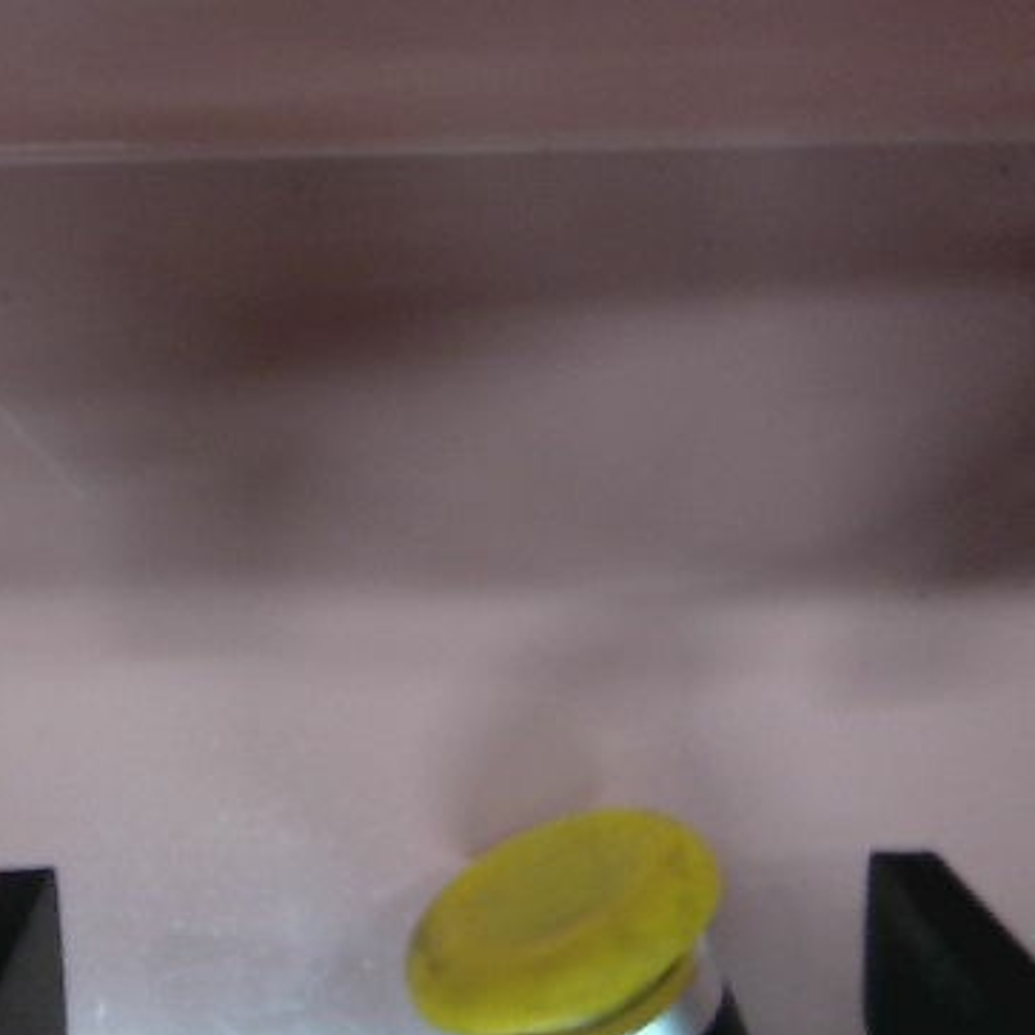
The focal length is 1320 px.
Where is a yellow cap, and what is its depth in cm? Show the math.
Position in the image: (557, 945)
Edge pixels: (414, 994), (716, 881)
Size in the image = √((716 − 414)² + (994 − 881)²) = 322 px
True size ≈ 3.6 cm
Depth = focal length × true size ÷ size in the image = 1320 × 3.6 ÷ 322 = 14.8 cm
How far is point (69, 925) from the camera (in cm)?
18.1
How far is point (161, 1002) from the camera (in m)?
0.18
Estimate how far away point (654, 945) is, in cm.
13.9
